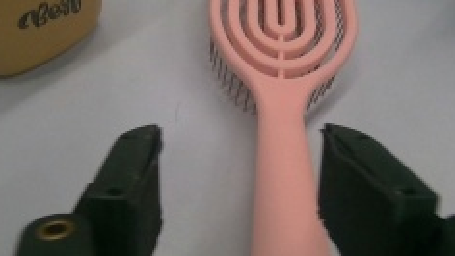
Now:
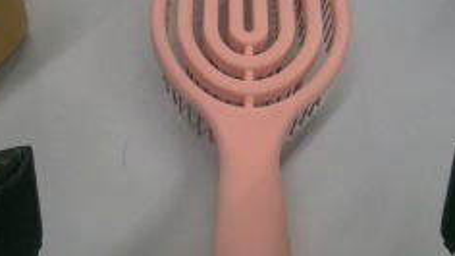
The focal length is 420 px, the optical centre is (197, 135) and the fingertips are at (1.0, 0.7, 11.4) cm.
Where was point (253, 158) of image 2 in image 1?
[285, 115]
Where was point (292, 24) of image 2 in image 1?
[313, 22]
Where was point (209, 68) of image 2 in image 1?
[252, 48]
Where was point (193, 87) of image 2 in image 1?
[240, 60]
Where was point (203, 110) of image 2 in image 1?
[246, 78]
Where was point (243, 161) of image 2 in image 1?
[278, 117]
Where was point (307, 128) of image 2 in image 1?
[320, 106]
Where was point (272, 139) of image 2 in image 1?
[298, 103]
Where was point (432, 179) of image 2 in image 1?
[417, 151]
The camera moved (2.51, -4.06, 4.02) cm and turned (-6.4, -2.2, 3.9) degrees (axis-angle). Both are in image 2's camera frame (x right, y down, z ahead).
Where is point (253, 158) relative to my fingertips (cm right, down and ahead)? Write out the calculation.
In image 1: (285, 115)
Lens distortion: small
With the camera's turn undone = (285, 115) rotated by (6.4, 2.2, -3.9) degrees = (300, 61)
Shift in y = 61 - 158 = -97 px
Pixels from centre = 61 - 135 = -74 px
Depth = (focal length × move down - pixels from centre × move ahead) / shift = (420 × (-4.06) - (-74) × 4.02) / (-97) = (-1705.2 - (-297.48)) / (-97) = -1407.72 / (-97) = 14.5 cm
Right of the camera = (x - centre x) × depth / focal length = (253 - 197) × 14.5 / 420 = 1.9 cm
Down from the camera = (y - centre y) × depth / focal length = (158 - 135) × 14.5 / 420 = 0.8 cm
From the fingertips = (right, down, depth) - fingertips = (1.9, 0.8, 14.5) - (1.0, 0.7, 11.4) = (0.9, 0.1, 3.1) cm
Would closing now pinch that exact spot? no
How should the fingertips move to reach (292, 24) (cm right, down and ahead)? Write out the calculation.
In image 1: (313, 22)
Lens distortion: small
With the camera's turn undone = (313, 22) rotated by (6.4, 2.2, -3.9) degrees = (325, -40)
Shift in y = -40 - 24 = -64 px
Pixels from centre = -40 - 135 = -175 px
Depth = (focal length × move down - pixels from centre × move ahead) / shift = (420 × (-4.06) - (-175) × 4.02) / (-64) = (-1705.2 - (-703.5)) / (-64) = -1001.7 / (-64) = 15.7 cm
Right of the camera = (x - centre x) × depth / focal length = (292 - 197) × 15.7 / 420 = 3.6 cm
Down from the camera = (y - centre y) × depth / focal length = (24 - 135) × 15.7 / 420 = -4.1 cm
From the fingertips = (right, down, depth) - fingertips = (3.6, -4.1, 15.7) - (1.0, 0.7, 11.4) = (2.6, -4.8, 4.3) cm
Would closing now pinch that exact spot? no
